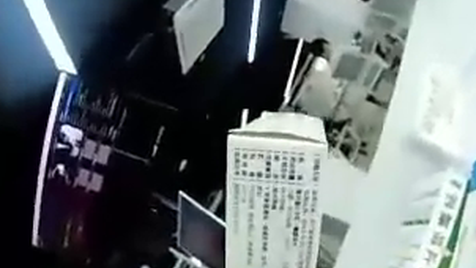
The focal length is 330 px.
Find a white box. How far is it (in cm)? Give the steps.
Position in the image: (279, 150)
Edge pixels: (225, 255), (316, 263)
Size in the image = √((316 - 225)² + (263 - 255)²) = 91 px
Actual size ≈ 2.8 cm
Distance from the camera = focal length · actual size / size in the image = 330 · 2.8 / 91 = 10.2 cm
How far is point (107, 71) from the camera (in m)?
2.874
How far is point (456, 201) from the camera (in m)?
0.250
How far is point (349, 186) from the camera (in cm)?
218.2
